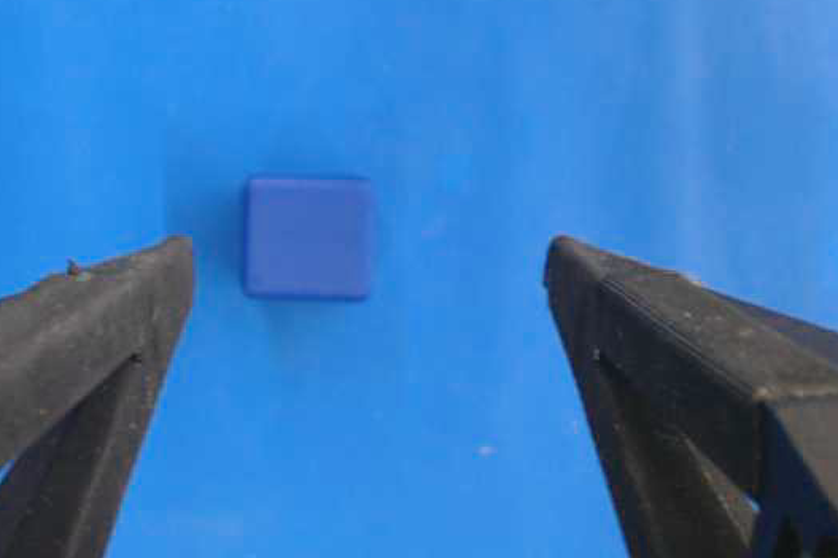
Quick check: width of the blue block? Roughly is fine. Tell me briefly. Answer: roughly 4 cm
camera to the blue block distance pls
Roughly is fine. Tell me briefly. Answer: Roughly 30 cm from the viewpoint.
